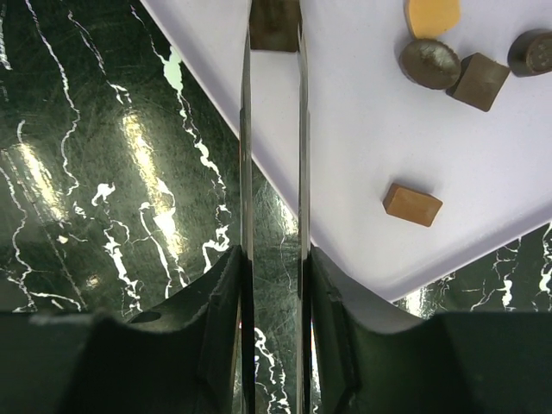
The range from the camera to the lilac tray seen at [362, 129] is twenty-three centimetres.
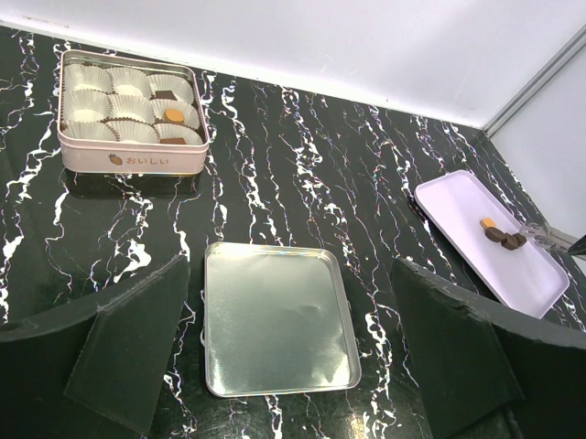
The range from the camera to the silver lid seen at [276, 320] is forty-three centimetres.
